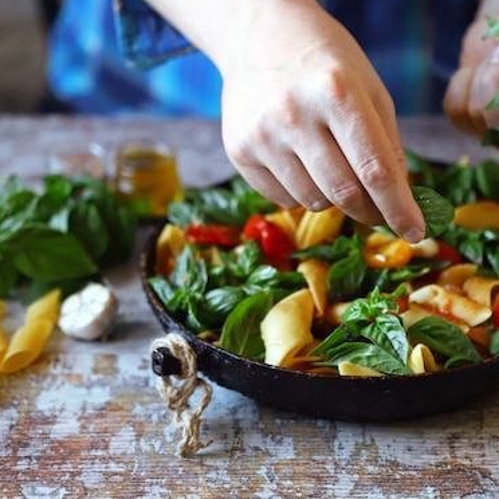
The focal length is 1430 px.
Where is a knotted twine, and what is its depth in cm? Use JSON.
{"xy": [184, 393], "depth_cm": 87.3}
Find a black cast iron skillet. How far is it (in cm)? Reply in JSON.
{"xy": [374, 389], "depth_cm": 84.0}
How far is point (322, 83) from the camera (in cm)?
81.5
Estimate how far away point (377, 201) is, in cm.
83.3
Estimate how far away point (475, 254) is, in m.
0.95
